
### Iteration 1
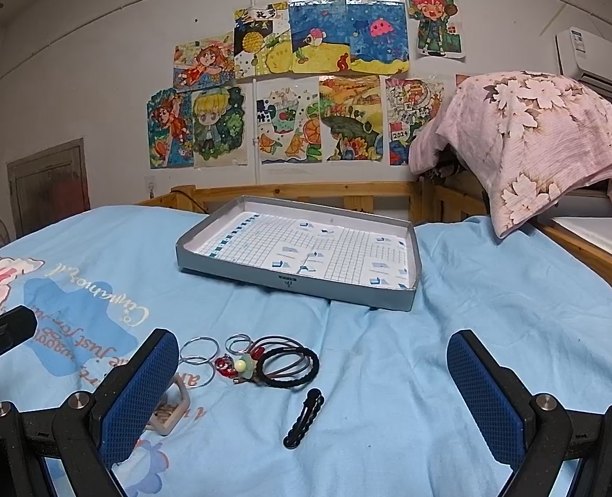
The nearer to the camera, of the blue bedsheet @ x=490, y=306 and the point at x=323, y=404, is the point at x=323, y=404.
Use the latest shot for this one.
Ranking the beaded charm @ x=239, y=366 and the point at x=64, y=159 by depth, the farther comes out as the point at x=64, y=159.

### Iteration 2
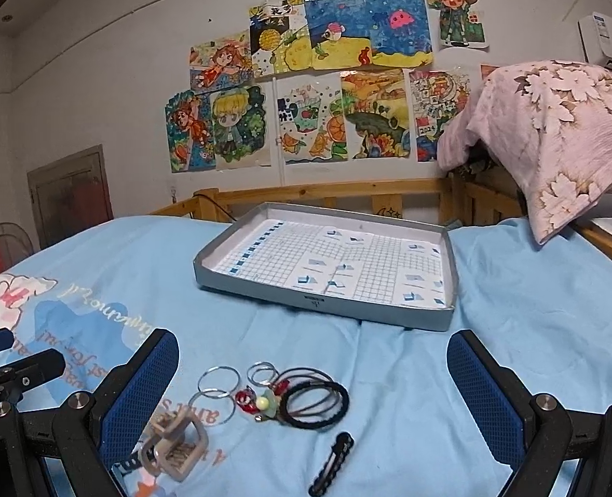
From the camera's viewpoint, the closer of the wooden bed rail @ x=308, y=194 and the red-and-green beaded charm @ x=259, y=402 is the red-and-green beaded charm.
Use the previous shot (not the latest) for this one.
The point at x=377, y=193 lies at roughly 1.257 m from the camera.
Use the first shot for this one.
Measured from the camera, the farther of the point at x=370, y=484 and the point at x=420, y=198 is the point at x=420, y=198.
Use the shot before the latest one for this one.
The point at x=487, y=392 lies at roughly 0.071 m from the camera.
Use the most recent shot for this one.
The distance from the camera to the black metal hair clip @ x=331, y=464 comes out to 0.191 m.
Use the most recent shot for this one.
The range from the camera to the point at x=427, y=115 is 1.117 m.
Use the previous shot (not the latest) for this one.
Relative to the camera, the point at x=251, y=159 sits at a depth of 1.315 m.
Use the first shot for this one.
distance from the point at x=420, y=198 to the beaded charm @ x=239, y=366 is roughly 1.126 m
